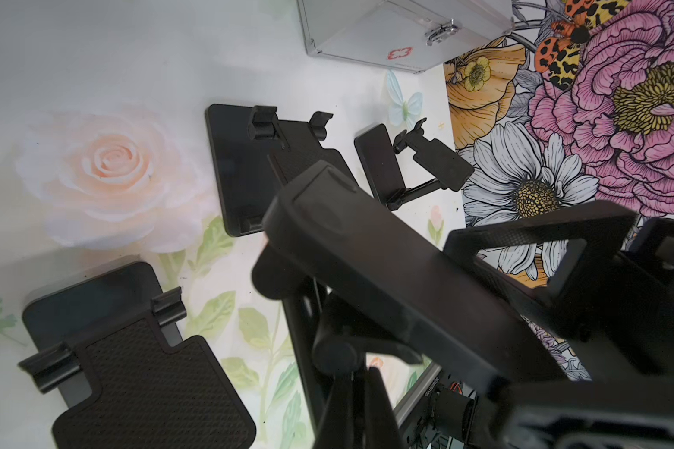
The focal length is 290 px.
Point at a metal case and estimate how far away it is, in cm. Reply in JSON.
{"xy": [403, 20], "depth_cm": 31.1}
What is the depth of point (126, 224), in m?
0.22
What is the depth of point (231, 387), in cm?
17.1
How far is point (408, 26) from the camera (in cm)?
32.9
